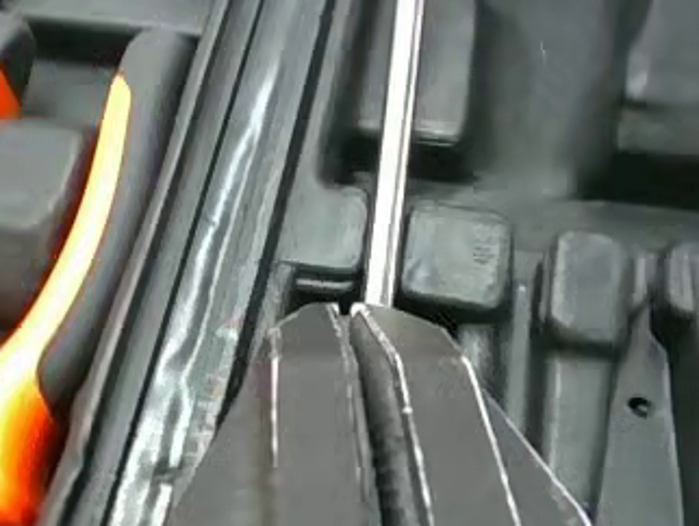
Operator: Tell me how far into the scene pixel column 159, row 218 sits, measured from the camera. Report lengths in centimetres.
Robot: approx. 13.6 centimetres
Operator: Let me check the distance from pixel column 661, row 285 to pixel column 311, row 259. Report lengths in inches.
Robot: approx. 2.2 inches
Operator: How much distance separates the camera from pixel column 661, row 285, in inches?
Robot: approx. 5.6 inches
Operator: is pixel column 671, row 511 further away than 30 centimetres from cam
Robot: no
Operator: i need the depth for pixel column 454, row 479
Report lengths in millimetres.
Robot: approx. 64 millimetres
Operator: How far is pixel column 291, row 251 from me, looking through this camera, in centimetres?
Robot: approx. 13.7 centimetres
